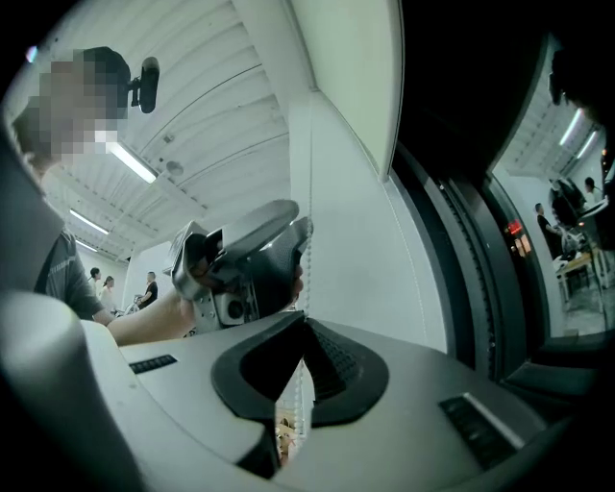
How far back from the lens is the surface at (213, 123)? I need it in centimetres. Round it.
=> 102 centimeters
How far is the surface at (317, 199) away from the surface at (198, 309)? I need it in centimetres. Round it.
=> 29 centimeters
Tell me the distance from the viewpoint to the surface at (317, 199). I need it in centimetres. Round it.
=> 32 centimeters
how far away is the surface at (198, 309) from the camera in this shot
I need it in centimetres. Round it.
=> 13 centimeters
